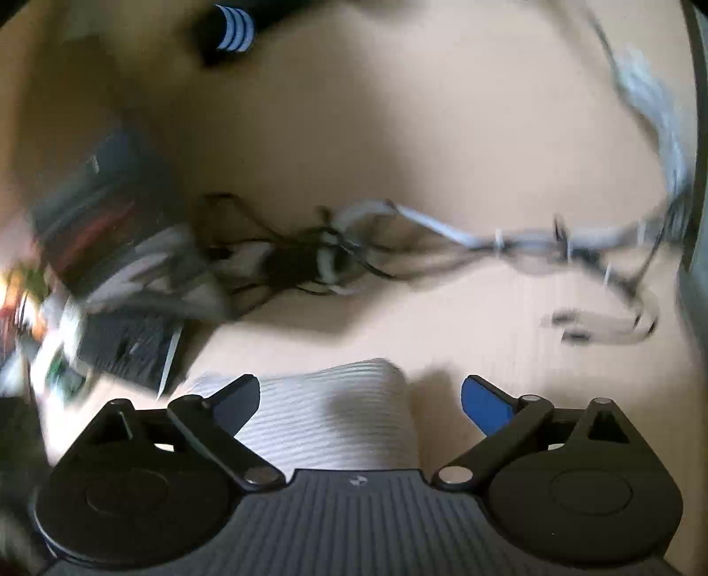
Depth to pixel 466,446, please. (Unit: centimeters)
18.6cm, roughly.
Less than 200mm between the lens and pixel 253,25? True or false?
False
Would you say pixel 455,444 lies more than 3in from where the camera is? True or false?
True
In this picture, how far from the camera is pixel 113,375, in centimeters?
I'd say 37.9cm.
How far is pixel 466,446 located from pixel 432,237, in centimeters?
Looks like 23.2cm.
